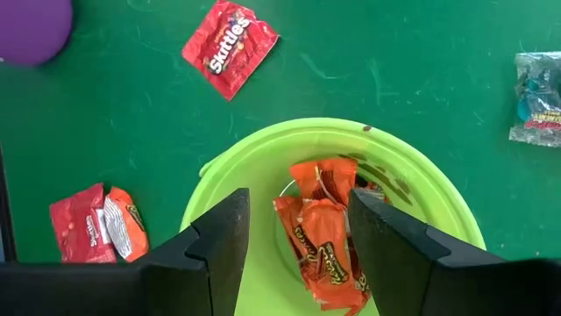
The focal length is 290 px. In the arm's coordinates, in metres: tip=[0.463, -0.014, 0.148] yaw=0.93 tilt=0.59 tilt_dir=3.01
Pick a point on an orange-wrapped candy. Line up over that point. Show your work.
Orange-wrapped candy: at (323, 237)
Going straight down, the gripper lands at: (335, 202)
Error right in the picture ≈ -0.009 m
Error up in the picture ≈ -0.023 m
Picture right, in the arm's axes = (cos(yaw), sin(yaw)) = (cos(0.93), sin(0.93)) = (0.598, 0.802)
Picture up, in the arm's axes = (-sin(yaw), cos(yaw)) = (-0.802, 0.598)
Move = error right · picture right + error up · picture up = -0.009 · (0.598, 0.802) + (-0.023) · (-0.802, 0.598) = (0.013, -0.021) m
Target = tip + move = (0.463, -0.014) + (0.013, -0.021) = (0.476, -0.035) m
Distance to move = √(0.013² + (-0.021)²) = 0.025 m
Lined up before moving (within 0.02 m)? 0.025 ≥ 0.02, so no
